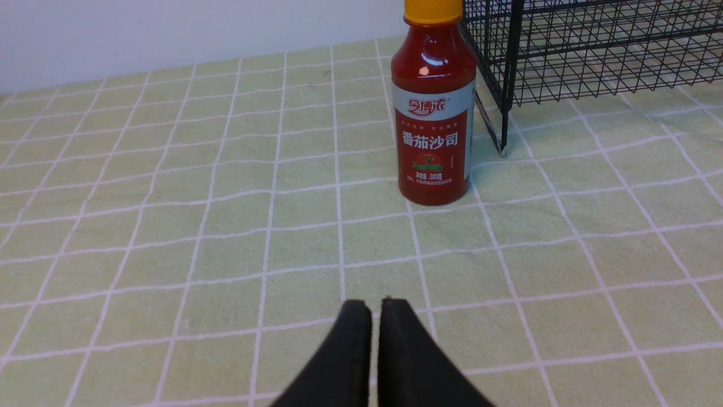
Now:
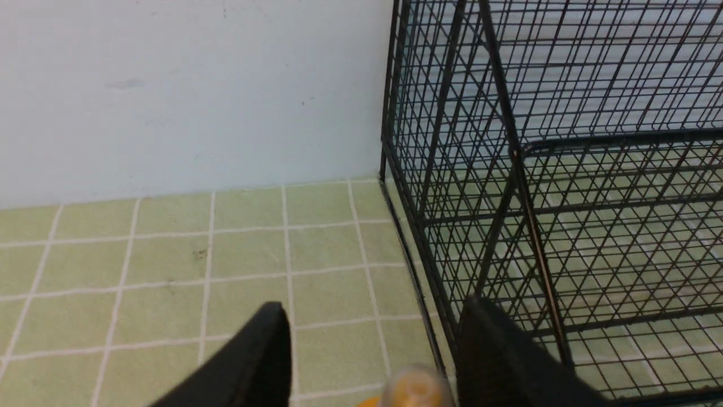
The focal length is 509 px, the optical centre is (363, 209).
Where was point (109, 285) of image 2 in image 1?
[277, 87]
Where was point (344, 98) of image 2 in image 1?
out of view
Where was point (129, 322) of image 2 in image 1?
[291, 100]
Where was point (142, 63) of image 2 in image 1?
out of view
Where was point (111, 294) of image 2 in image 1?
[279, 91]
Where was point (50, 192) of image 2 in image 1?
[235, 49]
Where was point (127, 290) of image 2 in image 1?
[288, 88]
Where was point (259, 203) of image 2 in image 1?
[360, 48]
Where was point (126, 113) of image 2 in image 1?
out of view
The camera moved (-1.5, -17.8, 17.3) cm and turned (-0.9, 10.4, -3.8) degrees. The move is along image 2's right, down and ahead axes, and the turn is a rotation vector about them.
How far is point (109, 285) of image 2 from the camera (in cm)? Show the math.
Same point in image 1: (277, 87)
Lens distortion: small
With the camera's turn undone = (277, 87) rotated by (0.9, -10.4, 3.8) degrees = (187, 64)
Shift in y = 64 − 285 = -221 px
Pixels from centre = 64 − 209 = -145 px
Depth = (focal length × move down − pixels from centre × move ahead) ÷ shift = (509 × (-17.8) − (-145) × 17.3) ÷ (-221) = (-9060.2 − (-2508.5)) ÷ (-221) = -6551.7 ÷ (-221) = 29.6 cm
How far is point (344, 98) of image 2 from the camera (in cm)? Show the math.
Same point in image 1: out of view, so can't triangulate
Estimated depth ≈ 32.2 cm
